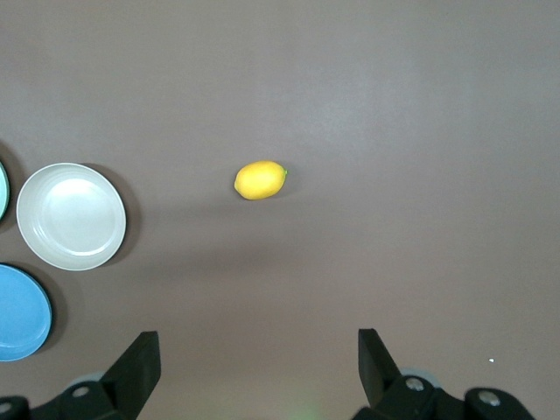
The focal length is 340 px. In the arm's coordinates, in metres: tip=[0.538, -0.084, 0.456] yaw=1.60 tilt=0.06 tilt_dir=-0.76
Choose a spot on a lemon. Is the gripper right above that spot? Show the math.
Lemon: at (259, 179)
Where the gripper would land: (284, 204)
Gap right in the picture ~ -0.038 m
Gap up in the picture ~ 0.049 m
Picture right, in the arm's axes = (cos(yaw), sin(yaw)) = (cos(1.60), sin(1.60)) = (-0.029, 1.000)
Picture up, in the arm's axes = (-sin(yaw), cos(yaw)) = (-1.000, -0.029)
Move = gap right * picture right + gap up * picture up = -0.038 * (-0.029, 1.000) + 0.049 * (-1.000, -0.029) = (-0.048, -0.039) m
Goal = tip + move = (0.538, -0.084) + (-0.048, -0.039) = (0.490, -0.123) m
Distance to move = sqrt((-0.048)**2 + (-0.039)**2) = 0.062 m
Lined up (within 0.02 m)? 0.062 >= 0.02, so no
